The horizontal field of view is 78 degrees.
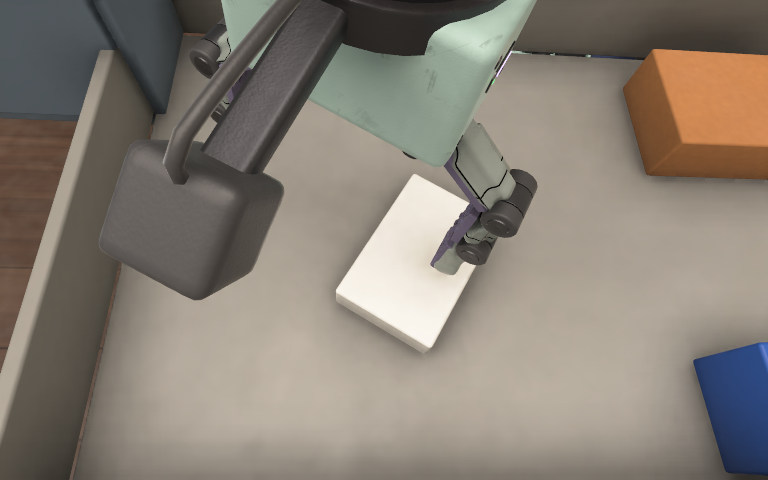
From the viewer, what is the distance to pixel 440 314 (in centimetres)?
25.5

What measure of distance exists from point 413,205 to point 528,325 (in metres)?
0.098

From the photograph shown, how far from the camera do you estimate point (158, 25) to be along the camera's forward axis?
0.300 m

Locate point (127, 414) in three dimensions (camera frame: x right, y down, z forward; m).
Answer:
(-0.131, 0.089, 0.241)

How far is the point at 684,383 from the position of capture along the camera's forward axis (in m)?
0.271

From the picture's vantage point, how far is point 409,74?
119mm

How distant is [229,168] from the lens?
9.3cm

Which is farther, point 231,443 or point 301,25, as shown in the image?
point 231,443

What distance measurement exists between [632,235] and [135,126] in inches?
12.62

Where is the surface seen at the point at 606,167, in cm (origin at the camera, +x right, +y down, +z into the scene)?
(15.4, -5.0, 32.9)

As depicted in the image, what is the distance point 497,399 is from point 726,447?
0.122m

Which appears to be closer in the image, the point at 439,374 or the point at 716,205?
the point at 439,374

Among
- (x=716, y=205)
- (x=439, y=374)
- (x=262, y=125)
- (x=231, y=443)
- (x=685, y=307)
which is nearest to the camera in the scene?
(x=262, y=125)

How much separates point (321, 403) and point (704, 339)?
0.750ft

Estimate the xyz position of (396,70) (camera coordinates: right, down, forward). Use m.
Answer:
(0.003, -0.043, 0.120)

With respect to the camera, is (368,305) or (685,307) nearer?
(368,305)

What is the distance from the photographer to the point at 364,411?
251 mm

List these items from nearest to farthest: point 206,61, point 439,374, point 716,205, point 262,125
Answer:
point 262,125, point 206,61, point 439,374, point 716,205

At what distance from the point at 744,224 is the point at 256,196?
35.2 cm

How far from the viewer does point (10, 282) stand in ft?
2.698

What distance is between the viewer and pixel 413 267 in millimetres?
265

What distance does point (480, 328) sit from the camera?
275 mm

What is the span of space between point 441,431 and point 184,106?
0.263 m
